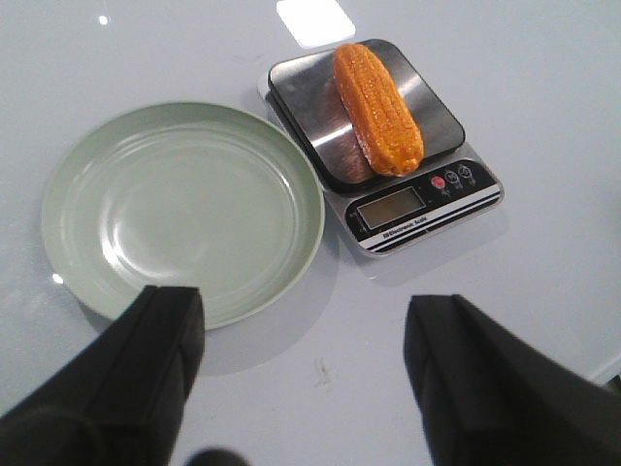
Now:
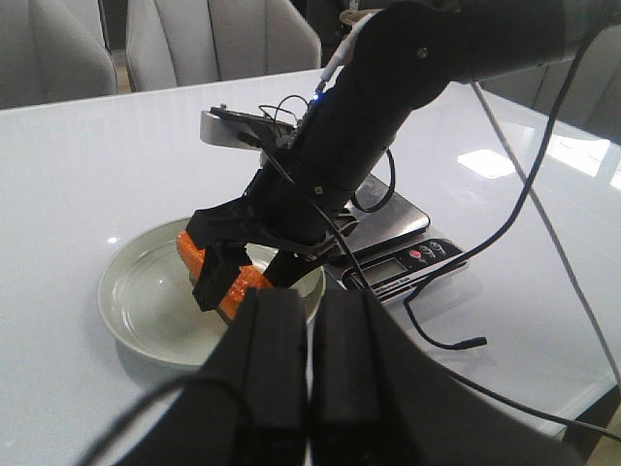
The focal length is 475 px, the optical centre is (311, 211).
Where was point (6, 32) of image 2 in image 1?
out of view
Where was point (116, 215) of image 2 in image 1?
[71, 79]
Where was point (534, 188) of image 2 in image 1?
[597, 82]
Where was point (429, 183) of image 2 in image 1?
[471, 64]
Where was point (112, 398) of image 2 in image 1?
[64, 350]
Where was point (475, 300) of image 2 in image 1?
[498, 244]
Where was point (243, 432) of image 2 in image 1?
on the gripper
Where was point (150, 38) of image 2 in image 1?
out of view
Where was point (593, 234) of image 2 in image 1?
out of view
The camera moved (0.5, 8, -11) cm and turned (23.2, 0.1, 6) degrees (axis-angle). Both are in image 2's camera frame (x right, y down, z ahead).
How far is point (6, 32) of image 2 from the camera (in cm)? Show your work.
Match in image 1: out of view, so can't triangulate
Estimated depth: about 95.6 cm
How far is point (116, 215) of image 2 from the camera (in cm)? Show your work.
Match in image 1: (71, 79)
Lens distortion: small
Without the rotation = (71, 79) rotated by (-23.2, -0.1, -6) degrees = (72, 300)
Disparity in y = 300 - 215 = 85 px
Pixels from centre = 300 - 211 = 89 px
Depth = (focal length * move down - pixels from centre * move ahead) / disparity = (475 * 8 - 89 * (-11)) / 85 = (3800 - (-979)) / 85 = 4779 / 85 = 56.2 cm
